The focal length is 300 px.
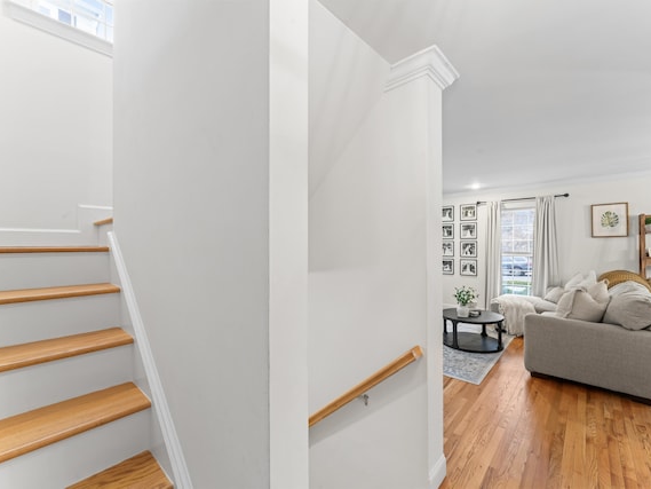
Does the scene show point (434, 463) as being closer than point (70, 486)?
No

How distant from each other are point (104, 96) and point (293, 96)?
2.35 m

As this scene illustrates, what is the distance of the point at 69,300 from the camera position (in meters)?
1.34

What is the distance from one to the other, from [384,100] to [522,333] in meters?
4.41

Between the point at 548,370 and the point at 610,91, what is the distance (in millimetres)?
2609

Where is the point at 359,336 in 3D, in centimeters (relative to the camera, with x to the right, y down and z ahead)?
(24, 63, 208)

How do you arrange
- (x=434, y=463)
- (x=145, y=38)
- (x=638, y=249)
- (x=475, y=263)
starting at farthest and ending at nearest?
1. (x=475, y=263)
2. (x=638, y=249)
3. (x=434, y=463)
4. (x=145, y=38)

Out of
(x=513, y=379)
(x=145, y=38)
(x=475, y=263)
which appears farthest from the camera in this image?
(x=475, y=263)

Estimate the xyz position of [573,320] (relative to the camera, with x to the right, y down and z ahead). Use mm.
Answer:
(2500, 759, 2990)

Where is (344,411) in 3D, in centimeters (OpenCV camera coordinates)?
(14, 113, 206)

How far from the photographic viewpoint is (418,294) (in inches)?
67.8

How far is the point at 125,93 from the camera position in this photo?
4.87 ft

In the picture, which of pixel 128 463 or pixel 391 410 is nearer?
pixel 128 463

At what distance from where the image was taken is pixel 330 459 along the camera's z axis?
206 centimetres

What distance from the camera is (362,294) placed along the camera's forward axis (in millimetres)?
2060

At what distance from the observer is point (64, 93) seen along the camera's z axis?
2.17 meters

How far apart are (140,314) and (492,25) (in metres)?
2.11

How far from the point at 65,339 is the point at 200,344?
777mm

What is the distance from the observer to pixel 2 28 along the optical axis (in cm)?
194

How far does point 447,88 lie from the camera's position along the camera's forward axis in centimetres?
216

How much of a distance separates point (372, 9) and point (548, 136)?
8.74ft

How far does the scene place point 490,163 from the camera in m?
4.08

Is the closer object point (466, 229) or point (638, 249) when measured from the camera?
point (638, 249)
